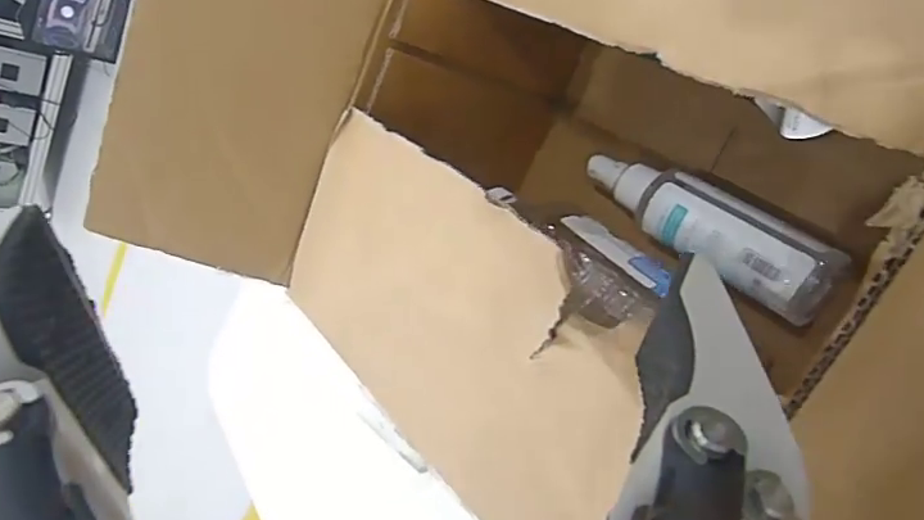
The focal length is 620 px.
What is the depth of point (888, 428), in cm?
14.9
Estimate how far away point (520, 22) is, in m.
0.360
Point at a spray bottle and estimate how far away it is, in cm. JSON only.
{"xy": [765, 258], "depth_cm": 29.1}
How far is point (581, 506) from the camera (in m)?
0.214
